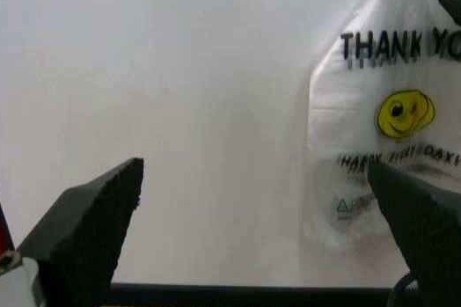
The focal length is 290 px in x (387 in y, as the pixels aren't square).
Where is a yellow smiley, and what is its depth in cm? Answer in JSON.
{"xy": [406, 112], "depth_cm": 45.1}
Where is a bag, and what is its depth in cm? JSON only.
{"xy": [406, 94], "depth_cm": 44.5}
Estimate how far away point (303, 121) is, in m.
0.496
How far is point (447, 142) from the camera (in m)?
0.461
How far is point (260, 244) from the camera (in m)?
0.567
